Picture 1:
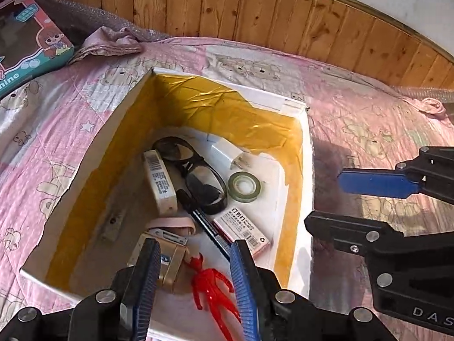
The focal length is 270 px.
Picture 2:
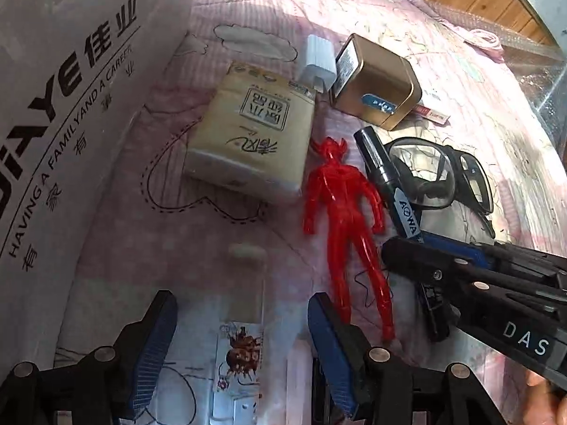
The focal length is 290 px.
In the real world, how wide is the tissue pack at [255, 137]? 0.05 metres
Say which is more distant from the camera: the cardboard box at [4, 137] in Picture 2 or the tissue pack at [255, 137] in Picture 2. The tissue pack
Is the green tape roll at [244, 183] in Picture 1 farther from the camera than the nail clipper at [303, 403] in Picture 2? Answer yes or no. Yes
